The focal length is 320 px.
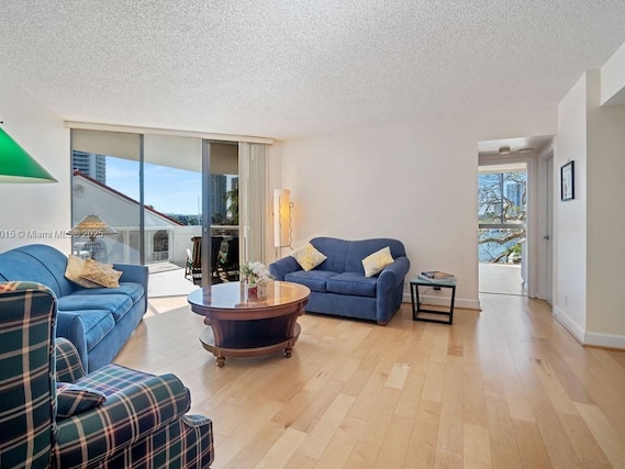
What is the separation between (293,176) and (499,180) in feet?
14.3

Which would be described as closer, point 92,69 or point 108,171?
point 92,69

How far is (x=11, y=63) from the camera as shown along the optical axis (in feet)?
9.23

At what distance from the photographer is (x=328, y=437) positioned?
173 cm

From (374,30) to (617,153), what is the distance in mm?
2471

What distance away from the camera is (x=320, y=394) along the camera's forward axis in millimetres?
2162

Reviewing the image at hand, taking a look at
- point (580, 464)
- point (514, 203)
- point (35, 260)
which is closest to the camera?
point (580, 464)

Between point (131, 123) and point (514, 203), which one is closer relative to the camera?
point (131, 123)

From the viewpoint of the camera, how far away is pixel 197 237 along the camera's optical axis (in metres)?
5.40

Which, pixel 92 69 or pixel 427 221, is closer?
pixel 92 69

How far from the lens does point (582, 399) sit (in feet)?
6.75

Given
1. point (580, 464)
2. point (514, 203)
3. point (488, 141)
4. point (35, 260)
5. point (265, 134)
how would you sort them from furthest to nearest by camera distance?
1. point (514, 203)
2. point (265, 134)
3. point (488, 141)
4. point (35, 260)
5. point (580, 464)

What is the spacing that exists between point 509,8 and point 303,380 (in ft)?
9.51

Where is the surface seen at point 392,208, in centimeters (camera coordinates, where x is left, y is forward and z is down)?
(-116, 466, -38)

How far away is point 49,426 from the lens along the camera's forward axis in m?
0.81

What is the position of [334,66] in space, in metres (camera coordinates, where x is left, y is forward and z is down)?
(-0.20, 2.90, -1.51)

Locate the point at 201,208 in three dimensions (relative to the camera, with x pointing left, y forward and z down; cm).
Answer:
(180, 525, -43)

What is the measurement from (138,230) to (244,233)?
155 cm

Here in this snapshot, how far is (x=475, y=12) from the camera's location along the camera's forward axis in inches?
84.4

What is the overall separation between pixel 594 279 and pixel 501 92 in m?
2.11

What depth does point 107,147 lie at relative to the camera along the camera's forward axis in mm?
4683

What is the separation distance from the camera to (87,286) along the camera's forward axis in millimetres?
3279

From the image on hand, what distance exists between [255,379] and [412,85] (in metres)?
3.11
